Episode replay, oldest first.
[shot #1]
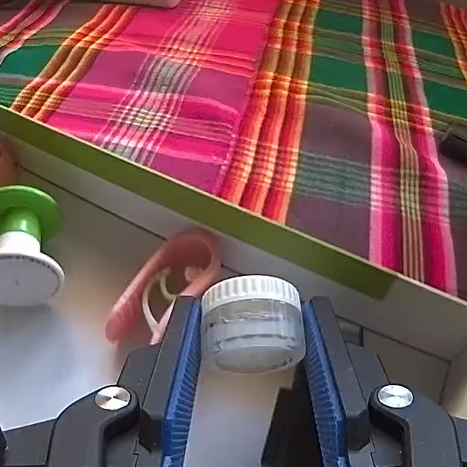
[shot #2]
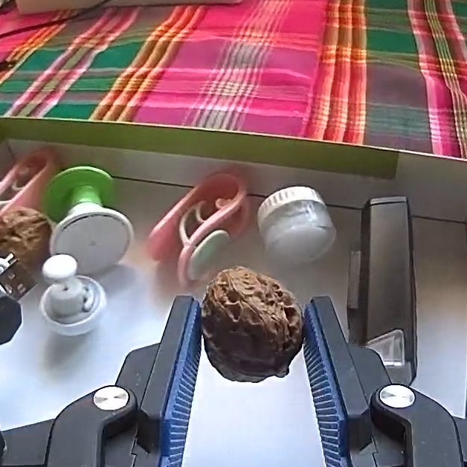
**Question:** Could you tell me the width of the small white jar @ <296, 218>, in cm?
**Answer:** 2.7

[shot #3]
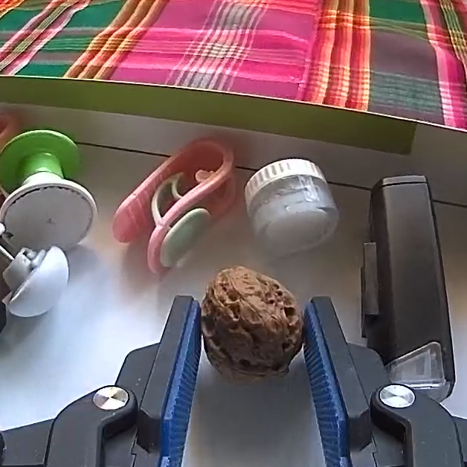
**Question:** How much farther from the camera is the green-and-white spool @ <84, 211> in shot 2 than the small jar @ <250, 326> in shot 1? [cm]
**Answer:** 5.6

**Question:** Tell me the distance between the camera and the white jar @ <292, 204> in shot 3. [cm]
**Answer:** 13.3

